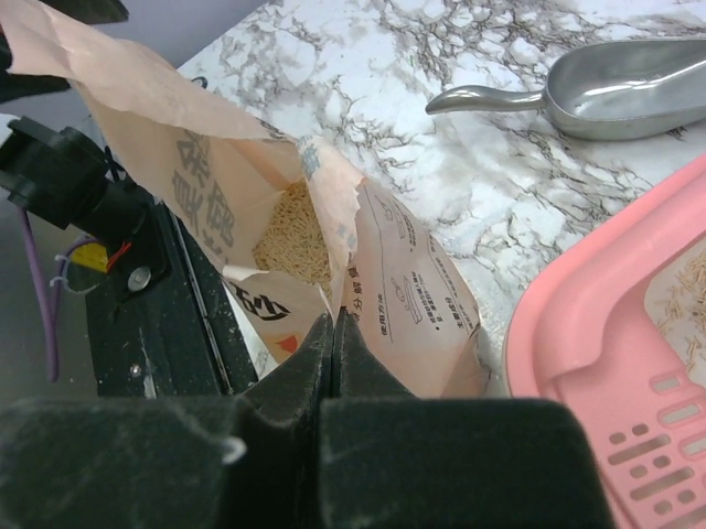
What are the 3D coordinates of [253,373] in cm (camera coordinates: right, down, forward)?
(-8.8, 9.1, 37.0)

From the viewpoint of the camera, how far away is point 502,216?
0.345 m

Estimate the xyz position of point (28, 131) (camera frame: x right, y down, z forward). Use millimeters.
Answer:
(-299, -123, 390)

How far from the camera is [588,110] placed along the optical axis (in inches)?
14.02

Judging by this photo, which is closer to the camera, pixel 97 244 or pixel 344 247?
pixel 344 247

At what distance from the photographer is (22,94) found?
0.628ft

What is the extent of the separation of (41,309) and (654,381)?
0.579m

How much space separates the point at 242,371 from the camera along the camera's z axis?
1.235 feet

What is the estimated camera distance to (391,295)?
0.165m

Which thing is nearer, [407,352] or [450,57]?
[407,352]

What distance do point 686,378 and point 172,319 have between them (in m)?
0.405

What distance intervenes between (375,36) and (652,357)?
45.6 centimetres

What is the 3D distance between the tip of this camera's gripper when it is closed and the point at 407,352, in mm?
35

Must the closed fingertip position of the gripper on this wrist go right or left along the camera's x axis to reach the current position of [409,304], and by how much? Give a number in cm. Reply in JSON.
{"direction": "right", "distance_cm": 2.8}

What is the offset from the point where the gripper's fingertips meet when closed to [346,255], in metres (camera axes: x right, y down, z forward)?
(0.003, -0.024, -0.002)

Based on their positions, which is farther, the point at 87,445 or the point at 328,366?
the point at 328,366

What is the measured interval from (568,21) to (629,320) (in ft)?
1.140

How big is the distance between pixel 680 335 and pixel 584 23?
0.302 meters

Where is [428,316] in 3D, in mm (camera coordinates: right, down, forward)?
(31, 21, 183)

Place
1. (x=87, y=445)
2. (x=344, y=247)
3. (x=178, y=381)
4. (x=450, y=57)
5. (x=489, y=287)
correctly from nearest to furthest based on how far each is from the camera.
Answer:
(x=87, y=445), (x=344, y=247), (x=489, y=287), (x=178, y=381), (x=450, y=57)

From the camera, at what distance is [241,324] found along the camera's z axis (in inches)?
15.25

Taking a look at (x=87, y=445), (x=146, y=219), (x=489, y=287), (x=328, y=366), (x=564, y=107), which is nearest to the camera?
(x=87, y=445)

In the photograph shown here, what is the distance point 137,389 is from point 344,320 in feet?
1.141

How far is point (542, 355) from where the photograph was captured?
0.638 feet

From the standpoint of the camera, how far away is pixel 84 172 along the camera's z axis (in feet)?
1.355

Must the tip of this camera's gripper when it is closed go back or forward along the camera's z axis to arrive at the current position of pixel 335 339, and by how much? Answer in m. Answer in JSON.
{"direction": "back", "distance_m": 0.030}

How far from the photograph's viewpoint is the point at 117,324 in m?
0.448
